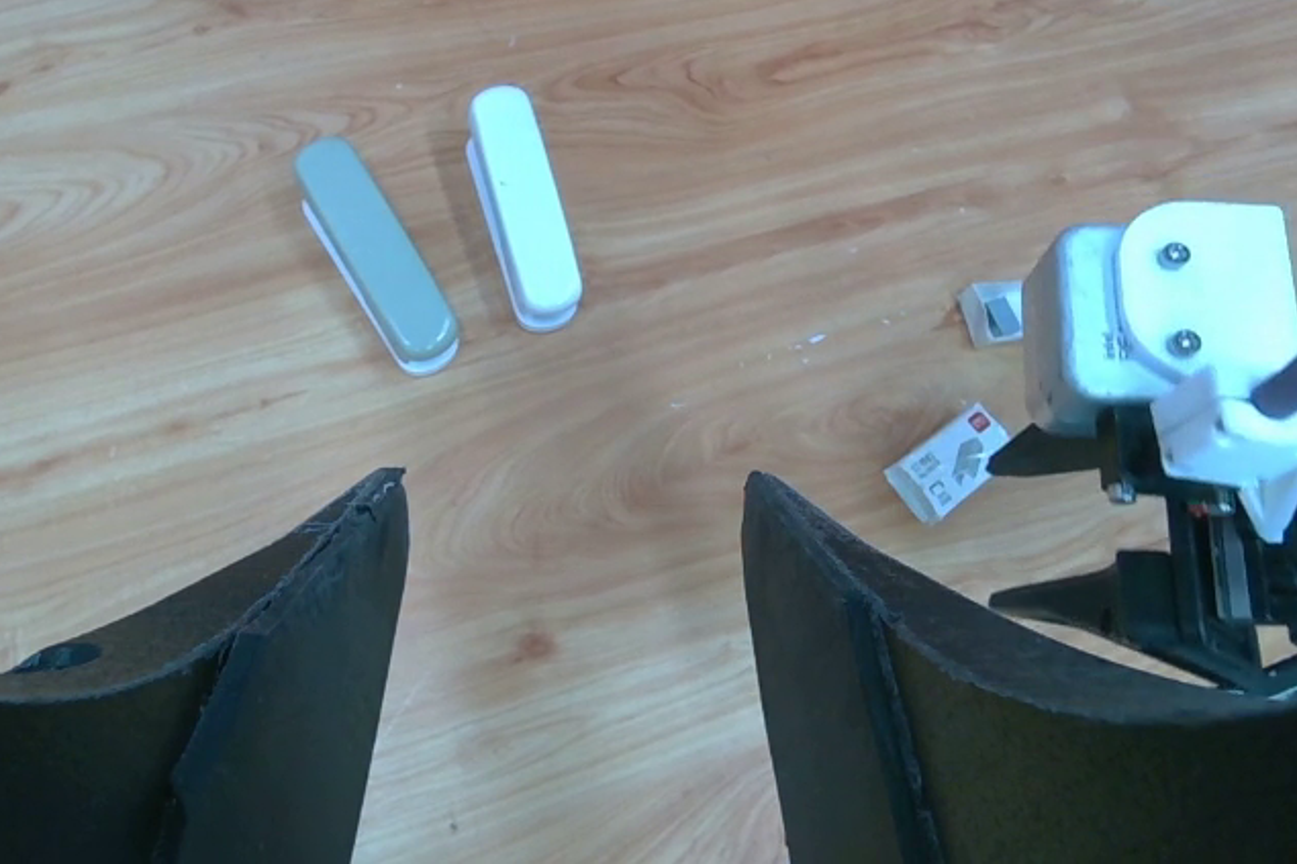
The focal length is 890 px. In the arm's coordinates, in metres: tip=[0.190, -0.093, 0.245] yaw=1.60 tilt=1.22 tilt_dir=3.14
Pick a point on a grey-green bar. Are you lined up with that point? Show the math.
Grey-green bar: pixel (352, 215)
Where the gripper would land, going straight down: (516, 602)
Gap right in the image ≈ -0.076 m
Gap up in the image ≈ 0.152 m
Image right, in the arm's axes = (cos(yaw), sin(yaw)) = (cos(1.60), sin(1.60)) = (-0.029, 1.000)
Image up, in the arm's axes = (-sin(yaw), cos(yaw)) = (-1.000, -0.029)
Move = gap right × image right + gap up × image up = -0.076 × (-0.029, 1.000) + 0.152 × (-1.000, -0.029) = (-0.150, -0.080) m
Target = tip + move = (0.190, -0.093) + (-0.150, -0.080) = (0.040, -0.173) m
Distance to move = √((-0.150)² + (-0.080)²) = 0.170 m
Lined up (within 0.02 m)? 0.170 ≥ 0.02, so no
